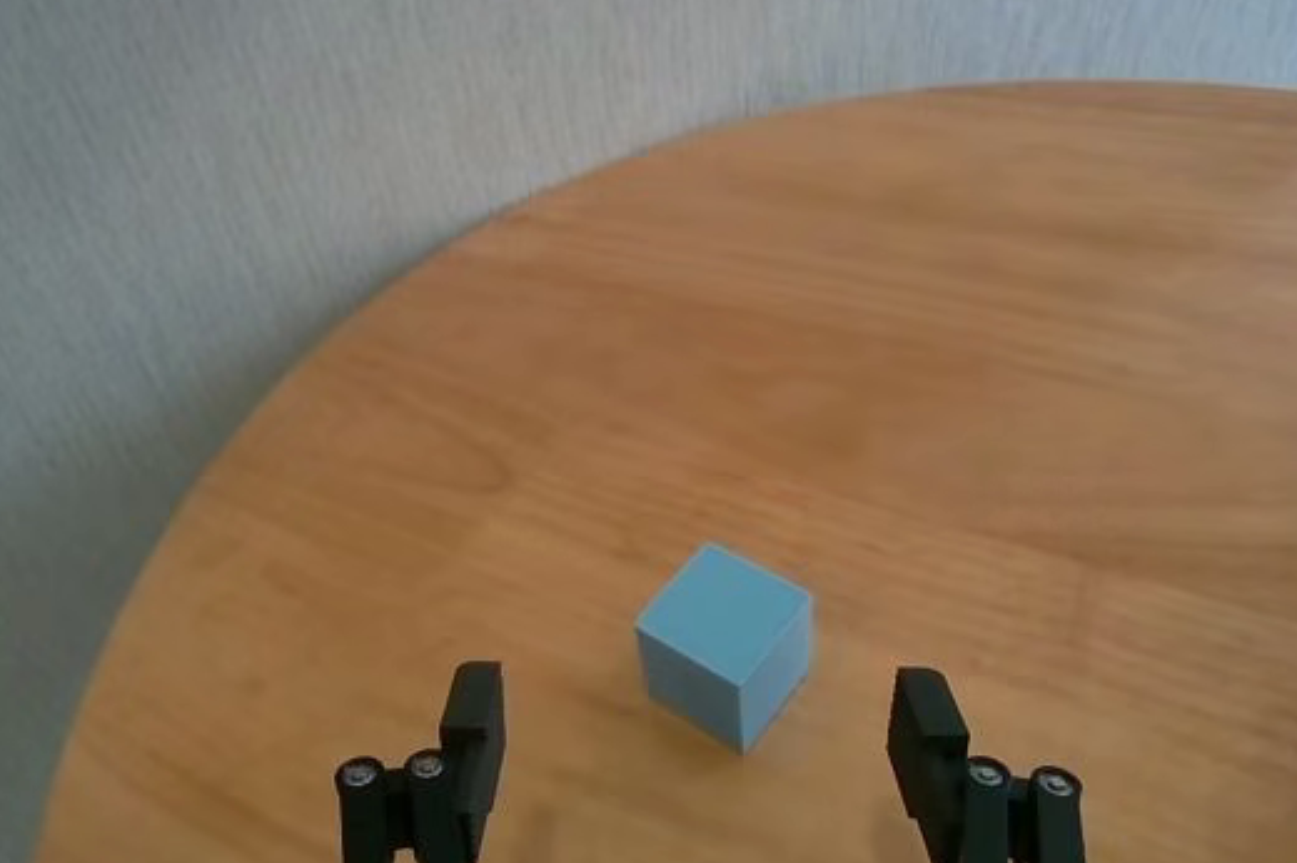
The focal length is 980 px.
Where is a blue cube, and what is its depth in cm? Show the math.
Location: (724, 637)
Edges: (680, 712), (768, 573)
Apparent size = sqrt((768 - 680)^2 + (712 - 573)^2) = 165 px
Actual size: about 4.0 cm
Distance from the camera = focal length * actual size / apparent size = 980 * 4.0 / 165 = 23.8 cm
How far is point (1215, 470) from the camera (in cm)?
28.0
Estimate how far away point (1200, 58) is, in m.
0.694
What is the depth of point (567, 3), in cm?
40.6
